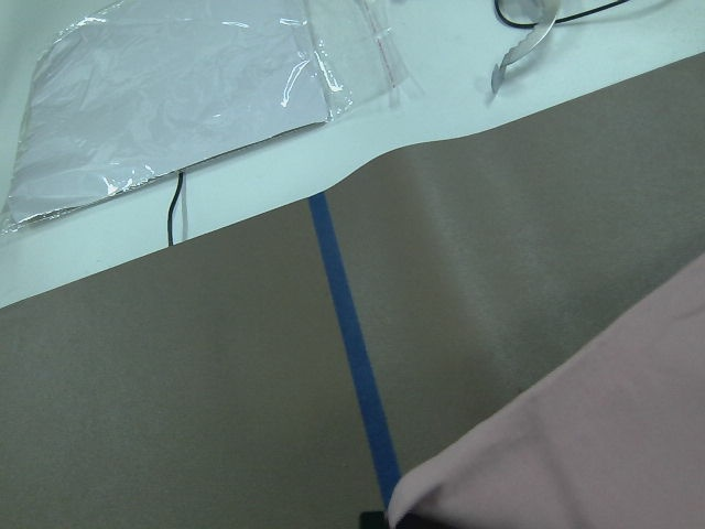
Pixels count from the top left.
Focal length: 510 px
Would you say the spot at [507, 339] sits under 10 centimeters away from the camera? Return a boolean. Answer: false
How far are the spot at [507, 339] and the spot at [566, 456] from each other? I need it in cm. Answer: My estimate is 7.6 centimeters.
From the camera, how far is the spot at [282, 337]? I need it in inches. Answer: I'd estimate 11.0 inches.
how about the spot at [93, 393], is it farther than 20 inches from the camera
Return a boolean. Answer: false
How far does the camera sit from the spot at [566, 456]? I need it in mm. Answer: Close to 188 millimeters.
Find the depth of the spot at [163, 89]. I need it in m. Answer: It's roughly 0.434 meters from the lens.
